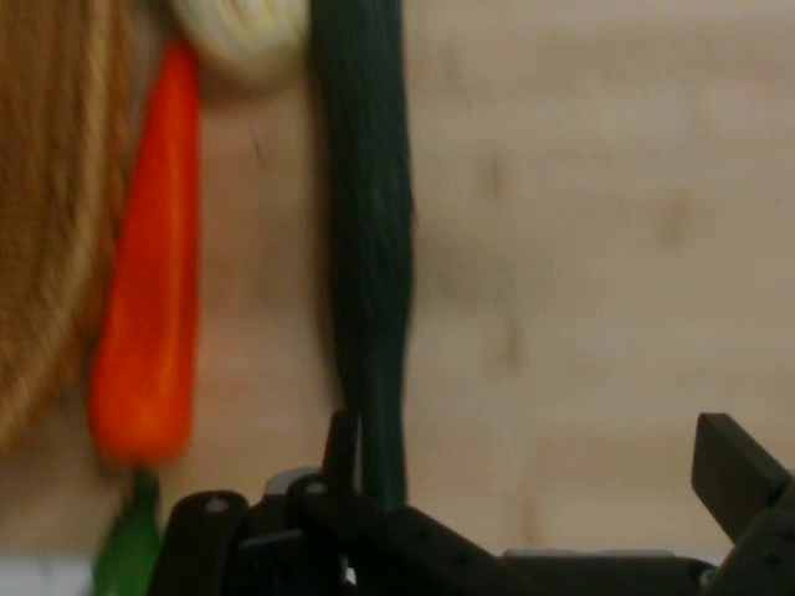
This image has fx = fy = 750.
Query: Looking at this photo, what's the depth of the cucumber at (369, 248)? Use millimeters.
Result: Approximately 321 millimeters
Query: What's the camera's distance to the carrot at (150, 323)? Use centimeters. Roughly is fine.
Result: Approximately 32 centimeters
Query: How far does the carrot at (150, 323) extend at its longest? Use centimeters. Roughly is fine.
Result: Approximately 18 centimeters
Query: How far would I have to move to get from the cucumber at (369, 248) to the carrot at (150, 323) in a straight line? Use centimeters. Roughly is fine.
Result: Approximately 10 centimeters
